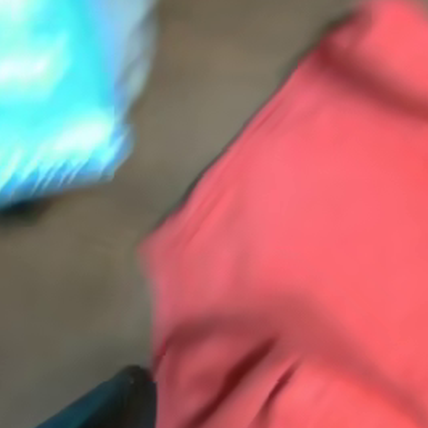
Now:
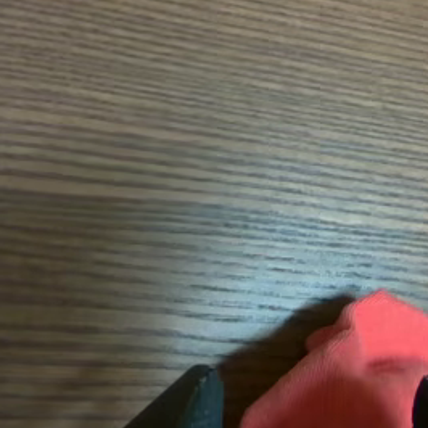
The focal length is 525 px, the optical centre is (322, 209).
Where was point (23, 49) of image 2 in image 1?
out of view
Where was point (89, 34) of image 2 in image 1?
out of view
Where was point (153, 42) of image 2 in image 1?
out of view
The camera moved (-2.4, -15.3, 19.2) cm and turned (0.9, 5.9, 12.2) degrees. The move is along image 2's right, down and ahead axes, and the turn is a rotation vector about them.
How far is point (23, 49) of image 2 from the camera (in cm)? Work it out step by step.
In image 1: out of view, so can't triangulate
Estimated depth ≈ 15.2 cm
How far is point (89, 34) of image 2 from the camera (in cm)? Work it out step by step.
In image 1: out of view, so can't triangulate
Estimated depth ≈ 15.8 cm
